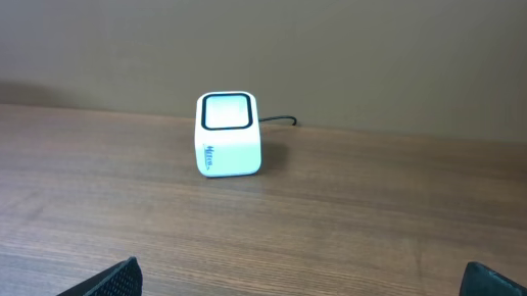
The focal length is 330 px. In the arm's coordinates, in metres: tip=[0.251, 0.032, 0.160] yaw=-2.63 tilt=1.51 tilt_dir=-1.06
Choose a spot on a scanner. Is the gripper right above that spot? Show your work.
Scanner: at (228, 135)
Spot straight below the gripper: below the image
Gap right in the image ~ -0.098 m
Gap up in the image ~ 0.348 m
Image right, in the arm's axes = (cos(yaw), sin(yaw)) = (cos(-2.63), sin(-2.63)) = (-0.872, -0.490)
Image up, in the arm's axes = (-sin(yaw), cos(yaw)) = (0.490, -0.872)
Move = gap right * image right + gap up * image up = -0.098 * (-0.872, -0.490) + 0.348 * (0.490, -0.872) = (0.256, -0.255) m
Target = tip + move = (0.251, 0.032) + (0.256, -0.255) = (0.507, -0.223) m
Length of the move = sqrt(0.256**2 + (-0.255)**2) = 0.361 m
Lined up (within 0.02 m)? 0.361 >= 0.02, so no
